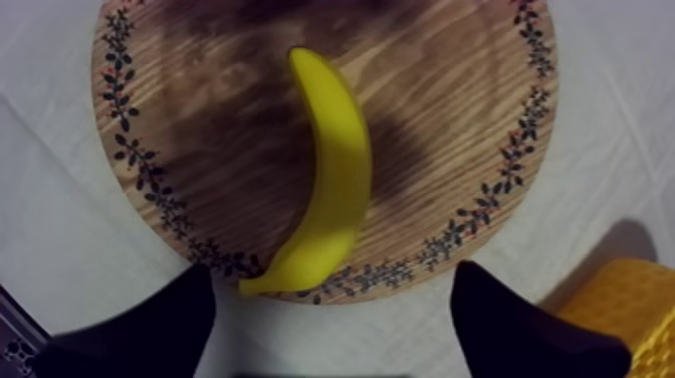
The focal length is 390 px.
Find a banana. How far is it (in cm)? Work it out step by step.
Position in the image: (336, 181)
Endpoints: (294, 290), (340, 74)
Span in pixels = √((340 − 294)² + (290 − 74)²) = 221 px
True span ≈ 12.4 cm
Depth = focal length × true span / span in pixels = 390 × 12.4 / 221 = 21.9 cm
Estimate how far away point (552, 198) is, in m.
0.27
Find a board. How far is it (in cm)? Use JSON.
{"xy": [201, 121], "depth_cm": 21.7}
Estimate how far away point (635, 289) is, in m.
0.24
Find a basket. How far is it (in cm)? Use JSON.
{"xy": [613, 303], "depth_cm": 24.4}
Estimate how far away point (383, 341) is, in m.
0.27
